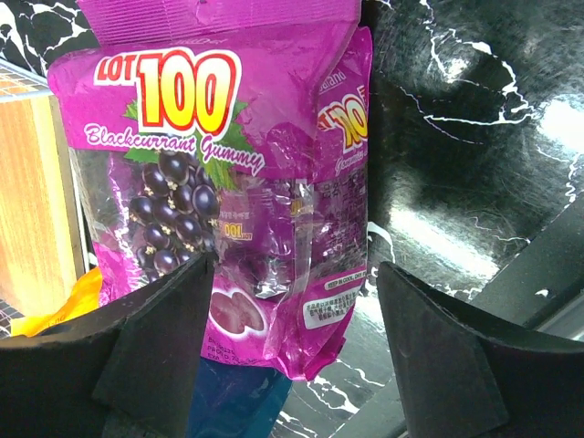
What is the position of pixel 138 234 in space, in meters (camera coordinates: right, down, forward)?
(-0.074, 0.006, 0.168)

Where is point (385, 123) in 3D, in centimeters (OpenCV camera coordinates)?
(4.1, -4.5, 16.1)

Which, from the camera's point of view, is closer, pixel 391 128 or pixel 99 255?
pixel 391 128

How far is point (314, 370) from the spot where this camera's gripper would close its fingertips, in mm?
52

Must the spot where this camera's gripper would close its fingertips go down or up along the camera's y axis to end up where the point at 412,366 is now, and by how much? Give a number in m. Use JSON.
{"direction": "down", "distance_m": 0.023}

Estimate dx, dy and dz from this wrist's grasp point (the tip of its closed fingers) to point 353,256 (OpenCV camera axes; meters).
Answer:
(0.027, -0.005, 0.007)

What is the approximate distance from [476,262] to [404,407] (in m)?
0.085

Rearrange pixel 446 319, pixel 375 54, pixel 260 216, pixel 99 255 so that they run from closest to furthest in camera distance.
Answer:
pixel 446 319
pixel 260 216
pixel 375 54
pixel 99 255

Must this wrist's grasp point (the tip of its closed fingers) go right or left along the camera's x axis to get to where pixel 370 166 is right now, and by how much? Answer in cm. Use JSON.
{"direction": "right", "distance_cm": 3.8}

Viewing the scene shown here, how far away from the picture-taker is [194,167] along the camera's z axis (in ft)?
0.461

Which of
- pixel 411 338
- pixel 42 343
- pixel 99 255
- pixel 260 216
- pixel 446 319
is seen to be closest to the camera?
pixel 42 343

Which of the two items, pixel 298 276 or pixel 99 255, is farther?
pixel 99 255

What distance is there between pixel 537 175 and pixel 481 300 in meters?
0.067

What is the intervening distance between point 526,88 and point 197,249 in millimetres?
146

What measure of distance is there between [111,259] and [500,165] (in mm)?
186

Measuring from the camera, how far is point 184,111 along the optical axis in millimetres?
133

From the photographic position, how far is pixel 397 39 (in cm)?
14.5

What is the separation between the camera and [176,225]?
158 millimetres

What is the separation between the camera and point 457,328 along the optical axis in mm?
79

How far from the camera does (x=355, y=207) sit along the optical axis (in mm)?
142

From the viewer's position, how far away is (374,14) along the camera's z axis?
145 millimetres

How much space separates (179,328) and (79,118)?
0.105 m

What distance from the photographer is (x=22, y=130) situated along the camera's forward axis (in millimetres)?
264

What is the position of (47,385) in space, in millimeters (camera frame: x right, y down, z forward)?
(-38, 25, 54)

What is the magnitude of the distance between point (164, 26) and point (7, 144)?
0.217 m

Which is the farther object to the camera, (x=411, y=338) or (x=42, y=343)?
(x=411, y=338)

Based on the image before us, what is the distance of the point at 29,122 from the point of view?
10.06 inches
